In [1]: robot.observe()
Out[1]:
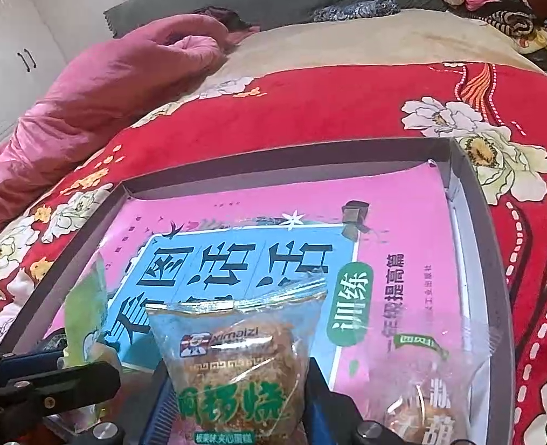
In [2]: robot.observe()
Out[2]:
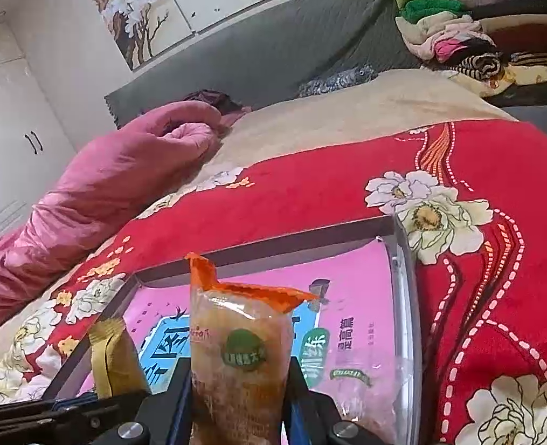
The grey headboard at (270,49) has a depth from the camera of 186 cm.
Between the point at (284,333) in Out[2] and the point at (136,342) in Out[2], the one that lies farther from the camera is the point at (136,342) in Out[2].
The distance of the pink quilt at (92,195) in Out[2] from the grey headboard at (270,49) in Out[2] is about 157 cm.
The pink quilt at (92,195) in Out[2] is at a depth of 74 cm.
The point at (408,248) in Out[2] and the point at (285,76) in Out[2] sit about 190 cm from each other.
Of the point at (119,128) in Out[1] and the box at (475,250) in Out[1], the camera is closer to the box at (475,250) in Out[1].
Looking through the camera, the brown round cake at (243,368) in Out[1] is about 8 cm away.
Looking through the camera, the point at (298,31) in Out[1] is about 124 cm away.
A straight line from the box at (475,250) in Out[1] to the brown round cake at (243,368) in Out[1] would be 13 cm long.
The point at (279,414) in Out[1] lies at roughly 8 cm from the camera.
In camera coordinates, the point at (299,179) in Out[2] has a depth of 51 cm.
